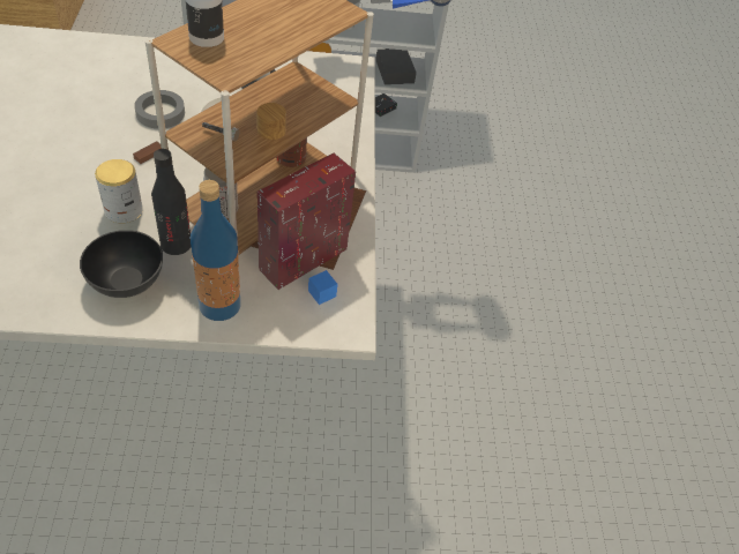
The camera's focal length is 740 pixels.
The distance between the camera and the spot at (363, 208) comes out to 1.55 m.
The camera is separated from the spot at (243, 260) by 1.43 m.
The camera sees the bottle at (170, 207) at a depth of 1.32 m.
The distance between the camera and the bowl at (121, 263) comes out to 1.39 m.
